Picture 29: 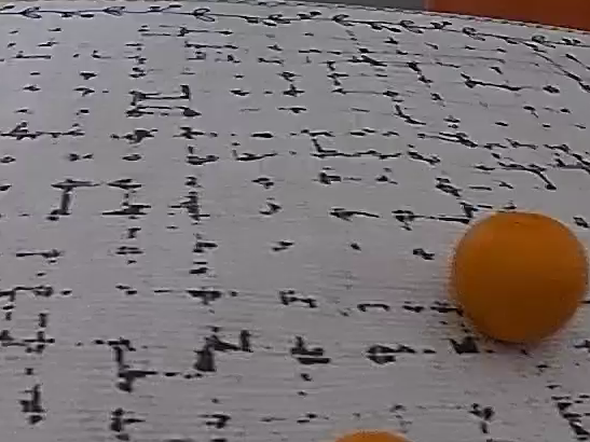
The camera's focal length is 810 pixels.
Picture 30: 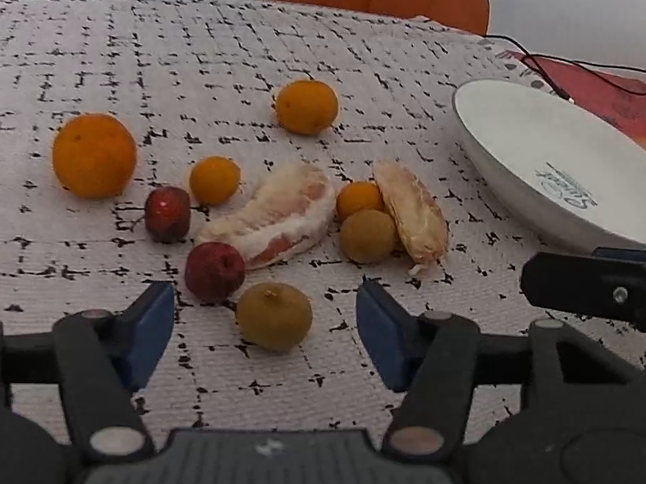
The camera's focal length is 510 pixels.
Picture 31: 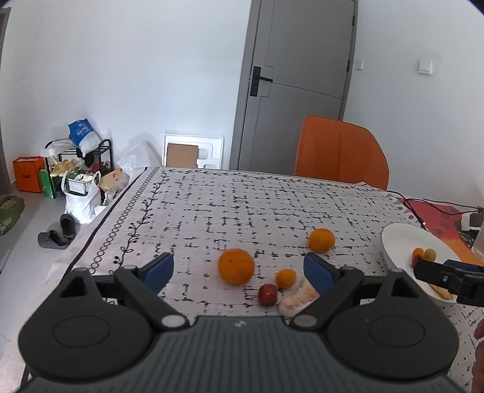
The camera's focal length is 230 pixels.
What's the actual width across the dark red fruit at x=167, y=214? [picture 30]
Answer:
21 mm
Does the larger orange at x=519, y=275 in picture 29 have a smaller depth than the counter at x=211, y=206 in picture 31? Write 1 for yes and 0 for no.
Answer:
1
